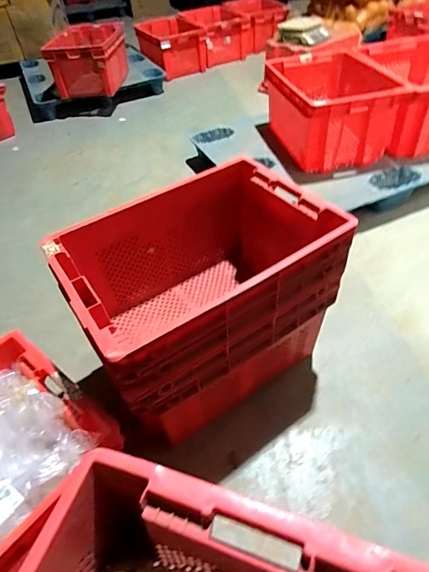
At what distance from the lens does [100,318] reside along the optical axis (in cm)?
79.1

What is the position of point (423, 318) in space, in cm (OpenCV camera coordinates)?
(69.9, 11.0, 131.4)

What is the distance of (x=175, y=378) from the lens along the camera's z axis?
31.27 inches

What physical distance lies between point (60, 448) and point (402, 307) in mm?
1147

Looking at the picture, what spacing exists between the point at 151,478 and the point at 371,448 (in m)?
0.80

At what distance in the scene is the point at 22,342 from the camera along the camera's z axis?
94.4cm

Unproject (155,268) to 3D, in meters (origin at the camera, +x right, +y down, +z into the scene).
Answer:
(-0.177, -0.051, 1.139)

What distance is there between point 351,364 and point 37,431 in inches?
35.64

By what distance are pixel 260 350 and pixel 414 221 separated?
1.09 meters

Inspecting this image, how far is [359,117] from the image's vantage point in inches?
61.04

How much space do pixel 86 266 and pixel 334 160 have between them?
121.3cm

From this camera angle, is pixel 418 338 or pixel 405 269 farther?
pixel 405 269

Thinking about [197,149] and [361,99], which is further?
[197,149]

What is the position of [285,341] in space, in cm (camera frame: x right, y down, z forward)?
(19.2, 15.2, 105.3)

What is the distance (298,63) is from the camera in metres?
1.90

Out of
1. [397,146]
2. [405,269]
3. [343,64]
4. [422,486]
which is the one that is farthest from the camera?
[343,64]

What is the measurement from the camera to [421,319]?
1310 mm

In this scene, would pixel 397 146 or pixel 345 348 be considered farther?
pixel 397 146

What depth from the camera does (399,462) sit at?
0.99m

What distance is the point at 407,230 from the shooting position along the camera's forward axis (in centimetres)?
162.3

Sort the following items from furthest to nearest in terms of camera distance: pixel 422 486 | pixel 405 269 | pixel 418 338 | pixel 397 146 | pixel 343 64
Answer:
pixel 343 64, pixel 397 146, pixel 405 269, pixel 418 338, pixel 422 486

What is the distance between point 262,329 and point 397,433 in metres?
0.50

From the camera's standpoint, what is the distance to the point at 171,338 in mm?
715
